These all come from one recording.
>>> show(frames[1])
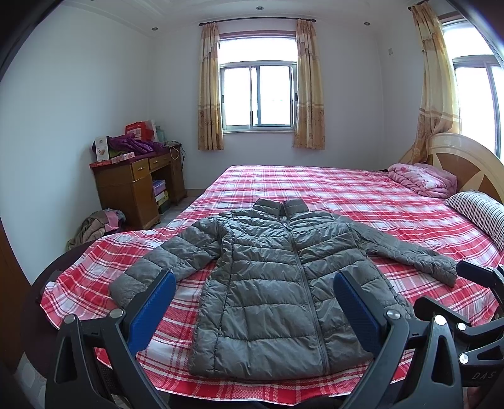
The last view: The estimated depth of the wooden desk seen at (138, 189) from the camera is 1.58 meters.
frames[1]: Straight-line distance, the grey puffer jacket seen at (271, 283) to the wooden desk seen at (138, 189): 1.67 meters.
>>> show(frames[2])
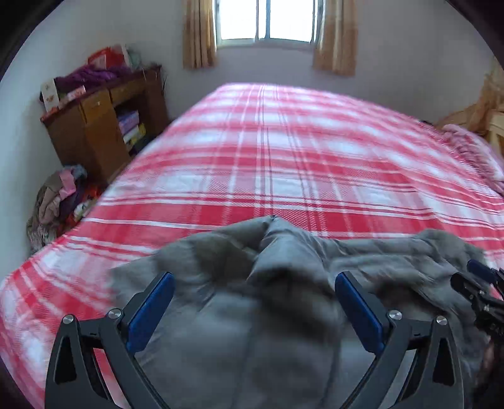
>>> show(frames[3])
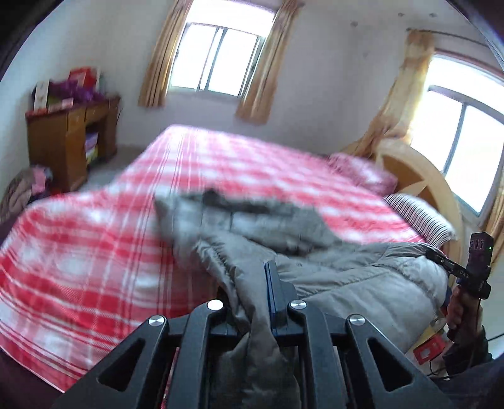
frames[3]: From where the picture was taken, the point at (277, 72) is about 1.83 meters away.
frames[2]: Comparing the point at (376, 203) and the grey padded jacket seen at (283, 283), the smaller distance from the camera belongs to the grey padded jacket seen at (283, 283).
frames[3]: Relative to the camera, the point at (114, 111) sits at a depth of 1.55 meters.
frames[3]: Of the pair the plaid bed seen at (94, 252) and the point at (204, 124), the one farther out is the point at (204, 124).
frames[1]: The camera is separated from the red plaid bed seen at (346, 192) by 1.01 meters.
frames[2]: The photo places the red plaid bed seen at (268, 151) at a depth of 0.35 meters.
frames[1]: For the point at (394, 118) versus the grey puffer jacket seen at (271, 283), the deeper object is the point at (394, 118).
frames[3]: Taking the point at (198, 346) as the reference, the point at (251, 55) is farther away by 1.72 meters.
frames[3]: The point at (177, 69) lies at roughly 1.70 meters from the camera.
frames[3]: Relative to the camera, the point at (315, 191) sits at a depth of 0.94 meters.
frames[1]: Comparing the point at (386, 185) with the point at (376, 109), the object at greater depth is the point at (376, 109).
